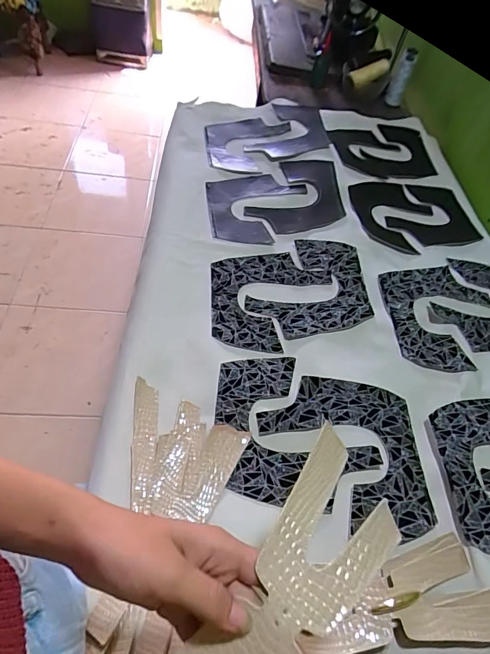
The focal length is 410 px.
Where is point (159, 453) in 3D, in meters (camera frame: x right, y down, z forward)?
(-0.094, 0.140, 0.450)

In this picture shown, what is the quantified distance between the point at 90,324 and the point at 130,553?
127.2cm

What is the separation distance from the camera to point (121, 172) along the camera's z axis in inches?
77.59

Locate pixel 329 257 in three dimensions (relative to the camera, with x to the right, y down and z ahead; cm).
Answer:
(13.4, -10.9, 64.6)

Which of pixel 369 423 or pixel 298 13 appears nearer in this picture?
pixel 369 423

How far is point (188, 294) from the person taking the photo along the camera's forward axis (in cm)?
60.2

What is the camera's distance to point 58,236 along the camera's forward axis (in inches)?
64.00

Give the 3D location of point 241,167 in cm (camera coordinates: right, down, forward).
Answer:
(-0.6, -30.8, 79.1)

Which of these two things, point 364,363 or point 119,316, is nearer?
point 364,363

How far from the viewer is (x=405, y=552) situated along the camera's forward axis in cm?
40.6

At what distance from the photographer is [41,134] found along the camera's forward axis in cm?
200.1

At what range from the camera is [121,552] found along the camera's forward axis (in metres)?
0.220

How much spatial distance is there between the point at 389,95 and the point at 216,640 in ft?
3.712

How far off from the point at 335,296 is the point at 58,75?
8.256ft

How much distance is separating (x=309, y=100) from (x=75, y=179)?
1.406 m

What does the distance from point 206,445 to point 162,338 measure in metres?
0.168

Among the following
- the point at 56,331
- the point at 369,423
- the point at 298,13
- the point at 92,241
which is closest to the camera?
the point at 369,423

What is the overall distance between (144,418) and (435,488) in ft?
1.095

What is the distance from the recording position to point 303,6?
1.193 meters

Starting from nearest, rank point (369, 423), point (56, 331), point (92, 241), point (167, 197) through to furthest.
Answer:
1. point (369, 423)
2. point (167, 197)
3. point (56, 331)
4. point (92, 241)

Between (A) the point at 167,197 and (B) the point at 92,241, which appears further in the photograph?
(B) the point at 92,241

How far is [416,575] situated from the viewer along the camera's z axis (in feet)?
1.282

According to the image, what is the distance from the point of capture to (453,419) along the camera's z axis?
49.6cm
